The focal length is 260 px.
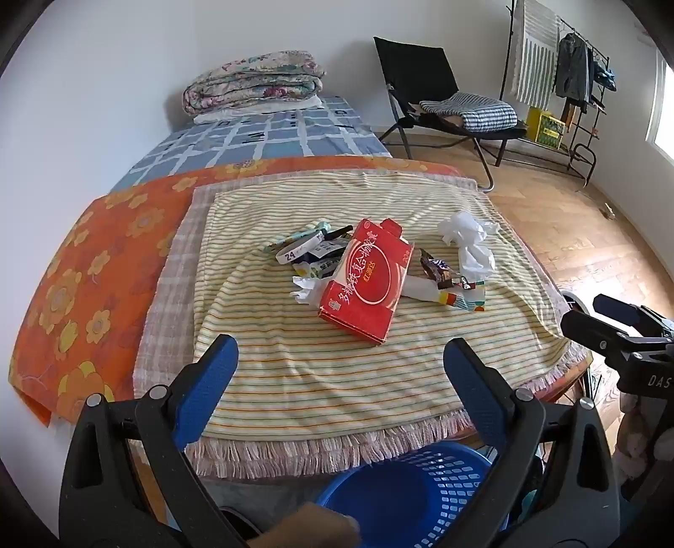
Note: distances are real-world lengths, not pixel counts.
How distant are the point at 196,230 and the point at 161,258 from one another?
8.0 cm

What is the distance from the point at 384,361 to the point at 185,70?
72.47 inches

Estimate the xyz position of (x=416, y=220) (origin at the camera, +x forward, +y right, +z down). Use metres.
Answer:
(0.440, 0.138, -0.081)

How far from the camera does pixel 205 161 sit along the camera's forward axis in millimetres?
703

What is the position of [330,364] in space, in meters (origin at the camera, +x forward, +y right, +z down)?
(0.260, -0.009, 0.104)

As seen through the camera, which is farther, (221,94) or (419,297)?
(221,94)

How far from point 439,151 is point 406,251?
1.597m

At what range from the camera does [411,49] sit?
1.218 metres

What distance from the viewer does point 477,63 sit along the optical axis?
4.145 feet

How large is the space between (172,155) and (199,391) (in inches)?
41.00

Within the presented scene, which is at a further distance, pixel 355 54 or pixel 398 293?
pixel 355 54

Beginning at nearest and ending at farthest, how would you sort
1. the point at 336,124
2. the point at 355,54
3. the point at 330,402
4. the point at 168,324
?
1. the point at 330,402
2. the point at 168,324
3. the point at 336,124
4. the point at 355,54

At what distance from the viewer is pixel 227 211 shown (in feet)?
1.417

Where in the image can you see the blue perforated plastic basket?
(416,489)

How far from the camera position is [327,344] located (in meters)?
0.277

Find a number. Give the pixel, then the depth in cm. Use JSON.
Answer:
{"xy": [300, 248], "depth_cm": 32.6}

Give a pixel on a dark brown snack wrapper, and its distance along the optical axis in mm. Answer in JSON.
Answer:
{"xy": [438, 270], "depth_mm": 318}

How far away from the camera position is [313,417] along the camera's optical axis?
0.221 meters

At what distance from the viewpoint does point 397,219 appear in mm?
438

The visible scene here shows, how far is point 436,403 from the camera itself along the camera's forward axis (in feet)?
0.758

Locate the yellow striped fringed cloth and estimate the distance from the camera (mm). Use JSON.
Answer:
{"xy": [337, 379], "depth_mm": 250}
